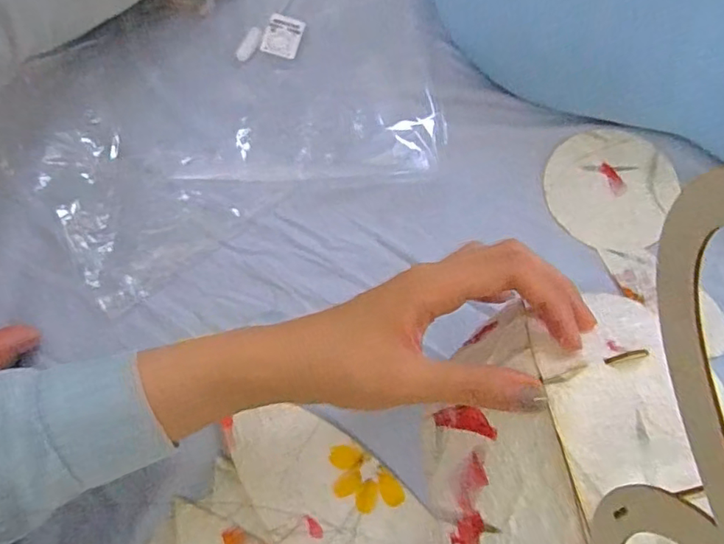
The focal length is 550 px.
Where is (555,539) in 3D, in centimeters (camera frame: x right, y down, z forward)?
(8.3, 11.4, 23.1)

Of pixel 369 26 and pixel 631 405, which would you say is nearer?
pixel 631 405

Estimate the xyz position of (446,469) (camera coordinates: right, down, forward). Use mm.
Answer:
(44, 101, 281)

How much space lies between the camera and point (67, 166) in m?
0.43

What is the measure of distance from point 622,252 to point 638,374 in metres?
0.22

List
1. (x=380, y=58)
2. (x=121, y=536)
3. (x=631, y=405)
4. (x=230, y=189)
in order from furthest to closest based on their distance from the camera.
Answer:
(x=380, y=58)
(x=230, y=189)
(x=121, y=536)
(x=631, y=405)

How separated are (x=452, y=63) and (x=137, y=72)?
0.27 metres

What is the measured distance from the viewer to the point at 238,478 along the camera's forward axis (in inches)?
14.33

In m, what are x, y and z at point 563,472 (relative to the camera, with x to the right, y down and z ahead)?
(0.087, 0.086, 0.233)

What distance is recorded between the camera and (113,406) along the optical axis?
267mm

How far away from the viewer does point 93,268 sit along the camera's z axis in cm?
41.0

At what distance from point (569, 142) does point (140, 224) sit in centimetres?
35.6

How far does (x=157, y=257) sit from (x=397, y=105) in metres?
0.23

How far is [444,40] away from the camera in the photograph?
1.618 feet

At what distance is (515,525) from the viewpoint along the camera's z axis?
24.7cm

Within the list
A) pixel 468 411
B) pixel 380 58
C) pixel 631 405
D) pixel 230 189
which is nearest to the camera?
pixel 631 405

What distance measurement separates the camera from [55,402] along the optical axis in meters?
0.26

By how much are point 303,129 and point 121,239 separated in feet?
0.55

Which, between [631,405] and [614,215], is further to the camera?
[614,215]

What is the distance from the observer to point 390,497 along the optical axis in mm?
360

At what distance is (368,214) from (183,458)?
8.77 inches

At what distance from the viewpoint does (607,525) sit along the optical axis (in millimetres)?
200

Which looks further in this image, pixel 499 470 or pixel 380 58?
pixel 380 58
